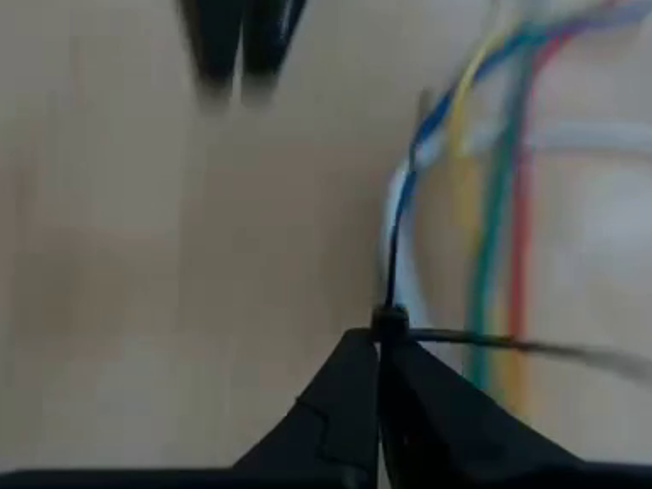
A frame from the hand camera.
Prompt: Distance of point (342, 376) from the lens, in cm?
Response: 8.3cm

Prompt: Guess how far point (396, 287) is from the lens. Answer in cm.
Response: 16.7cm

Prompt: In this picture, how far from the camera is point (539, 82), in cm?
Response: 23.3cm

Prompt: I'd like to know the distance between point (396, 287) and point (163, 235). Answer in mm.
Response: 71mm

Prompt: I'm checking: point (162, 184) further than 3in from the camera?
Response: yes

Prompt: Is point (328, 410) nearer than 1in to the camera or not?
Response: no

